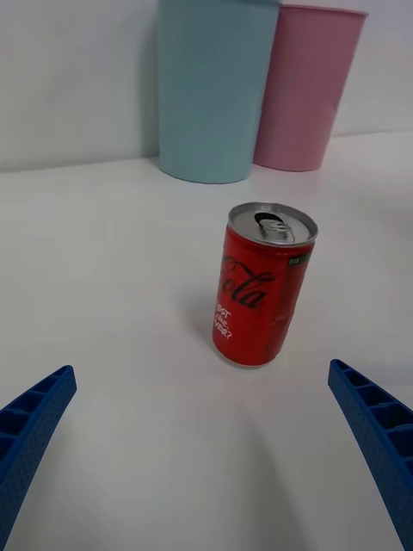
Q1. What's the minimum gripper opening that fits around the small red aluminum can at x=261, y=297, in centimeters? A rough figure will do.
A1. 5 cm, roughly.

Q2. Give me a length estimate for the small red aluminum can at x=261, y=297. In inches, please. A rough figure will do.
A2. About 4 in, I think.

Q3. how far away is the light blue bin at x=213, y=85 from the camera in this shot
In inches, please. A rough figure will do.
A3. About 17 in.

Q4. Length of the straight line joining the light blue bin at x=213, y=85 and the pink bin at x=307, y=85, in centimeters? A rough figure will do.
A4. Around 17 cm.

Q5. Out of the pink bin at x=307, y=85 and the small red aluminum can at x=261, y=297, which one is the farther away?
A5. The more distant is the pink bin.

